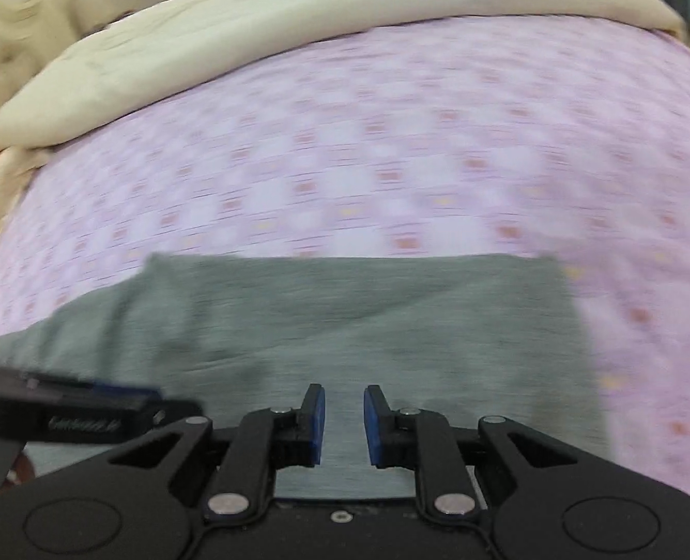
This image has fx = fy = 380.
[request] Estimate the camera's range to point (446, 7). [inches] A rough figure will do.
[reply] 22 inches
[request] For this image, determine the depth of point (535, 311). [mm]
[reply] 220 millimetres
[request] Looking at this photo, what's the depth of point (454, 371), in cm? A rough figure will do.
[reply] 21 centimetres
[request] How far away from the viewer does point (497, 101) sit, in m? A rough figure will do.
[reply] 0.36 metres
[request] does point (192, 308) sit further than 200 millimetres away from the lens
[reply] Yes
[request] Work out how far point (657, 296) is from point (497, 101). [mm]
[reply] 263 millimetres
